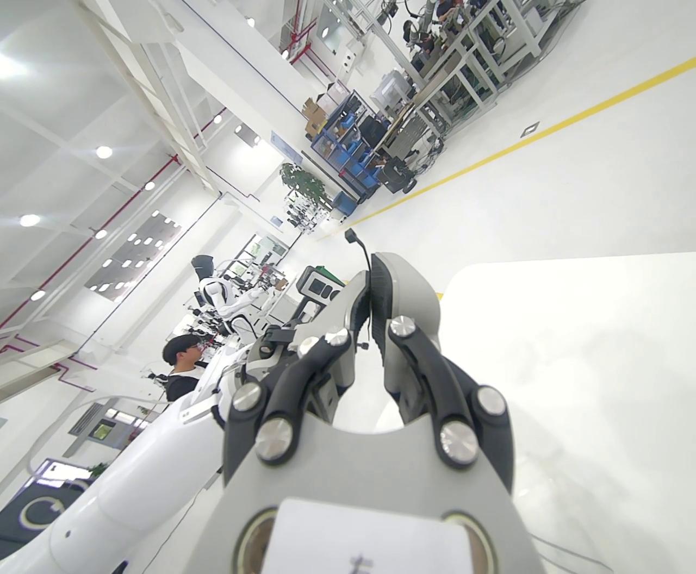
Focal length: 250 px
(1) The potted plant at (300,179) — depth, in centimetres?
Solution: 542.3 cm
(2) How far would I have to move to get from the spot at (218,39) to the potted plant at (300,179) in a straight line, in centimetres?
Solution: 246.1 cm
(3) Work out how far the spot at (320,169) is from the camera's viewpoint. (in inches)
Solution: 197.8 in
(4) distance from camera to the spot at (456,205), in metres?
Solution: 2.198 m
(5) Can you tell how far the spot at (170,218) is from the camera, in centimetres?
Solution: 582.5 cm
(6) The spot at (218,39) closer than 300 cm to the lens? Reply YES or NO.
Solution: NO
